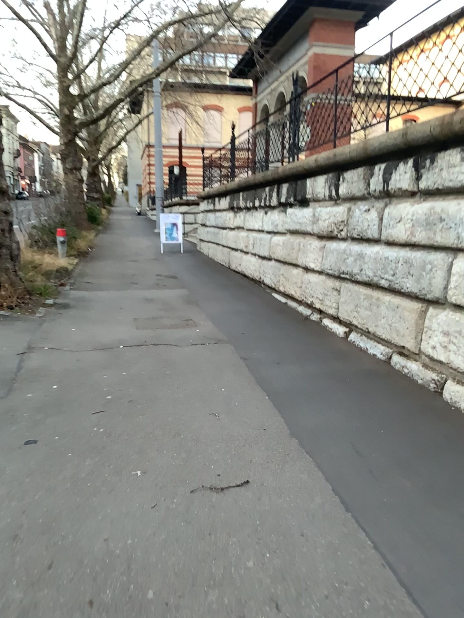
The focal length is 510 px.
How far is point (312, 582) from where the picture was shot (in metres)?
2.05

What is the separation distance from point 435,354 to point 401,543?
2220mm

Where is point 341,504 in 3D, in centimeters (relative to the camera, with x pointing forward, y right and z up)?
(256, 54, -101)

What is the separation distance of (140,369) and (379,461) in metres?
2.30

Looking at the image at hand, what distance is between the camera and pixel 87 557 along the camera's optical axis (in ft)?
7.18

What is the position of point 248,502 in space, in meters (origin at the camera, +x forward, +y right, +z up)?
(2.59, 0.09, -1.01)

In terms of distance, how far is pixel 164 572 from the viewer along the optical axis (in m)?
2.10

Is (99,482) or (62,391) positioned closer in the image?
(99,482)

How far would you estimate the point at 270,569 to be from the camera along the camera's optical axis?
2.11 meters

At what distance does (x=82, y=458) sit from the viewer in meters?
3.02

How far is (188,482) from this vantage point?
2768mm

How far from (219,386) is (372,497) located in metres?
1.80

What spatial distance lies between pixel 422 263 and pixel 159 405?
2481mm

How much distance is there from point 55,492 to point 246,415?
1410 millimetres

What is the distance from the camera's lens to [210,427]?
135 inches

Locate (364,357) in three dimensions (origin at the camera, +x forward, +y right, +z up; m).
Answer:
(4.98, 1.30, -0.53)

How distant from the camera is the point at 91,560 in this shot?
85.6 inches

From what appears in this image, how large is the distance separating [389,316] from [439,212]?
109cm

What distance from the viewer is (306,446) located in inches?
124
